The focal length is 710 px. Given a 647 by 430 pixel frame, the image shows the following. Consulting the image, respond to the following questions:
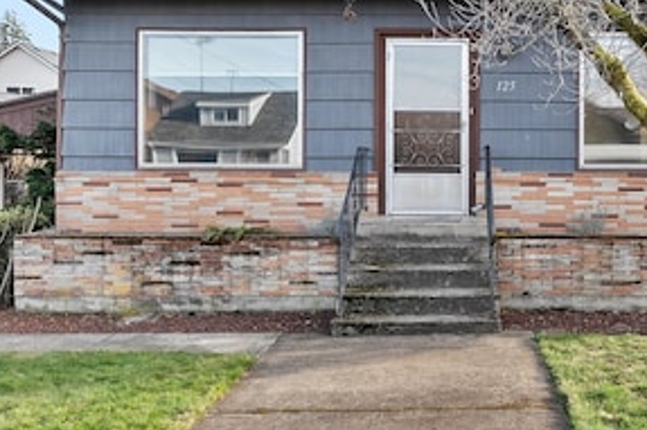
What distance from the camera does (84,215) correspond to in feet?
29.1

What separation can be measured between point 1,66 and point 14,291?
3509cm

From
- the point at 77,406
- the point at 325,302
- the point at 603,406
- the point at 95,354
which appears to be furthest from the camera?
the point at 325,302

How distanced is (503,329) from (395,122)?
2.92 meters

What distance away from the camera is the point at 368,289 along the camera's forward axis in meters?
6.90

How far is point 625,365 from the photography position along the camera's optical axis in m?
5.02

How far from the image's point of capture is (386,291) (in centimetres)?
682

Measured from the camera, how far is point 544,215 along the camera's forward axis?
25.5 feet

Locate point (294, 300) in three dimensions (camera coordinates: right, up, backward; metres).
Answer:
(-0.25, -0.87, -7.64)

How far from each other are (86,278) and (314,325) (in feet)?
8.57

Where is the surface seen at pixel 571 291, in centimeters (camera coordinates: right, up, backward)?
(255, -80, -699)

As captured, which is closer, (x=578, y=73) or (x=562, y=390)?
(x=562, y=390)

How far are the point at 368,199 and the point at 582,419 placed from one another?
15.1 feet

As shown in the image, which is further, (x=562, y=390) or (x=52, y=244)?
(x=52, y=244)

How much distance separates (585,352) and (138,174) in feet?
18.0

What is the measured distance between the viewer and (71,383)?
558cm

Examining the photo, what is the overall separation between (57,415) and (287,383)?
1405 millimetres

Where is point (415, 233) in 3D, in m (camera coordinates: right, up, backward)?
(1.00, -0.19, -7.48)

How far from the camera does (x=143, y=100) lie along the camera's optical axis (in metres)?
8.71

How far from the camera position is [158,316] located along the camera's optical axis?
25.9 ft

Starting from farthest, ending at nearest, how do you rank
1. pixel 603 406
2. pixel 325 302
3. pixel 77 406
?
pixel 325 302 > pixel 77 406 > pixel 603 406

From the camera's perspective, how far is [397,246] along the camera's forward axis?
733 cm

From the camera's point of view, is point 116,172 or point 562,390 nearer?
point 562,390
